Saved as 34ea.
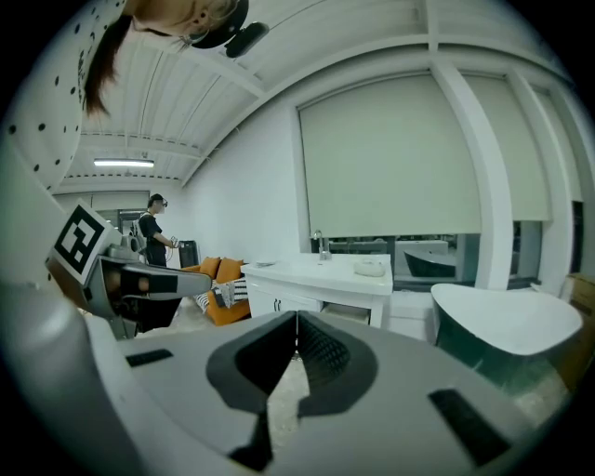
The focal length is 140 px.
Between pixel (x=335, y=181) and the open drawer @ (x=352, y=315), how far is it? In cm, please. 111.4cm
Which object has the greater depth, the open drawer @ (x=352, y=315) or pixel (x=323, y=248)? pixel (x=323, y=248)
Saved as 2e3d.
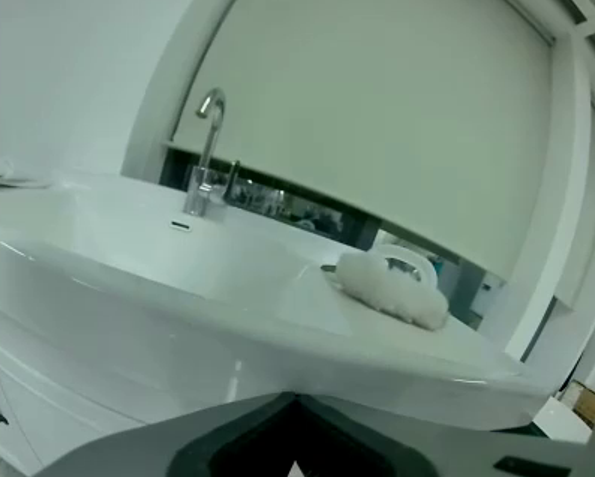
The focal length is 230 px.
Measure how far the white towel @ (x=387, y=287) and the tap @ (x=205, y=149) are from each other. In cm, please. 45.7cm
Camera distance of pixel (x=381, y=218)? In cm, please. 79.1cm
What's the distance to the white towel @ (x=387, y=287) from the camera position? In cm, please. 28.0cm
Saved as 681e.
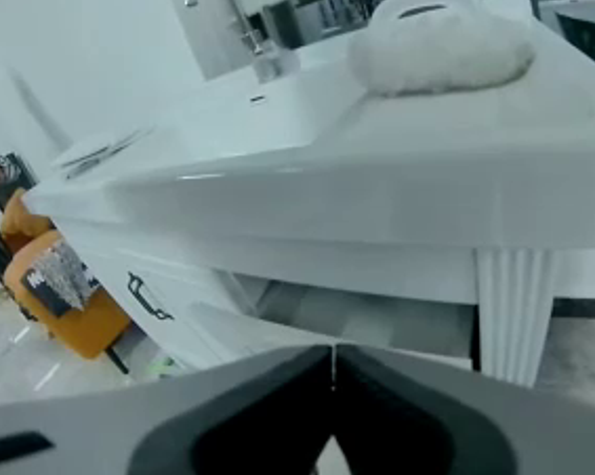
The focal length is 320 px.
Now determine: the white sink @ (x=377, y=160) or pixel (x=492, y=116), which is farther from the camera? pixel (x=492, y=116)
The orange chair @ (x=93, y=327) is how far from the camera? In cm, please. 110.4cm
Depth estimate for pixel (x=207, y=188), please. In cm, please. 19.7cm
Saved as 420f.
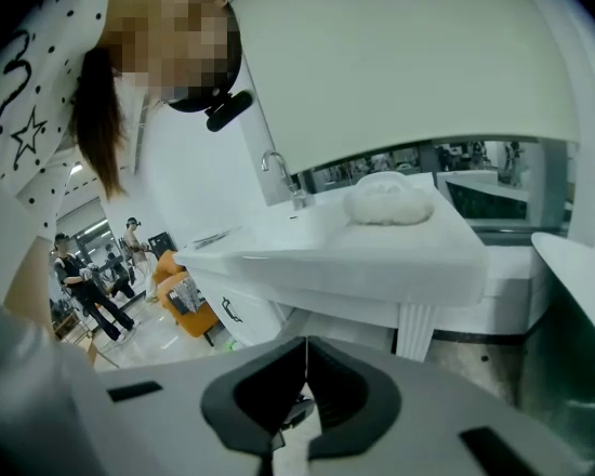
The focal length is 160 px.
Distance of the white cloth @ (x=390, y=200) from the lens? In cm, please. 25.2cm
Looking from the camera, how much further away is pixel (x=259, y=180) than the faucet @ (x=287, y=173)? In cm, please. 21.6cm
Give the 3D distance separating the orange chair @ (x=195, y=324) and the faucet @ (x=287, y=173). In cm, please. 118.8cm
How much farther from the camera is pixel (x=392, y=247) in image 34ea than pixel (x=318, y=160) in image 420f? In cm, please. 25.6cm
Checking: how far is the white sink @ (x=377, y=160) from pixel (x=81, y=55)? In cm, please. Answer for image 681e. 142.2cm
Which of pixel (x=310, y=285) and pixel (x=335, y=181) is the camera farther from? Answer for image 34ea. pixel (x=335, y=181)
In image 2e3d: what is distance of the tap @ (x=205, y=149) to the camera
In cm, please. 47.8cm
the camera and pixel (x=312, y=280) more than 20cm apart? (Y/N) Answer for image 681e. Y
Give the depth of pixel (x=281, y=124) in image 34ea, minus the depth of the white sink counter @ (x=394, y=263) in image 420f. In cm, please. 119.2cm
